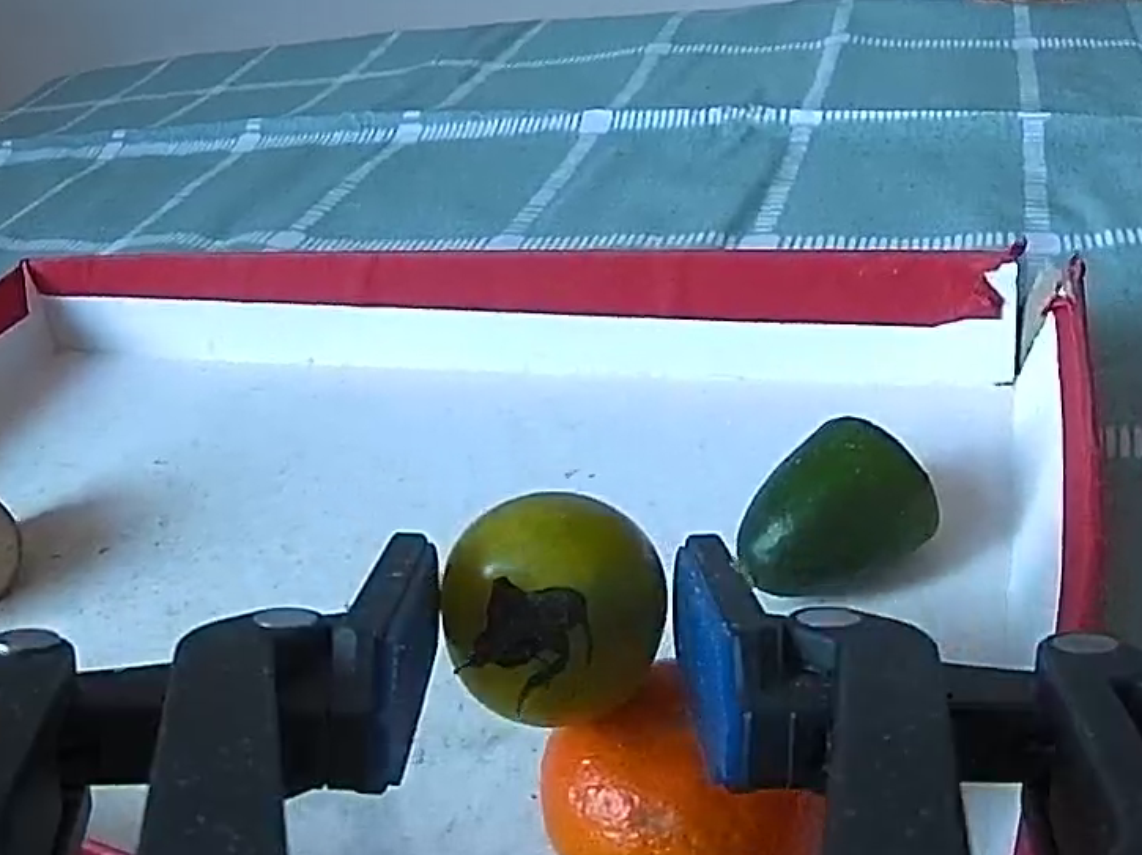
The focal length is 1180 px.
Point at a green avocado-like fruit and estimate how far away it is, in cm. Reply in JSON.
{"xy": [837, 507], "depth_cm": 21.7}
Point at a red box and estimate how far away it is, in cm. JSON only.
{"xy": [504, 281], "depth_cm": 31.8}
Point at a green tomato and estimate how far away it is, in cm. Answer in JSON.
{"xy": [552, 629], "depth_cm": 13.9}
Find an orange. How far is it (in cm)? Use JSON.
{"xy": [648, 813], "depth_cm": 15.4}
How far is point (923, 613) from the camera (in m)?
0.216
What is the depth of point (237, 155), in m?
0.551
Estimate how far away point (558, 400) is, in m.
0.303
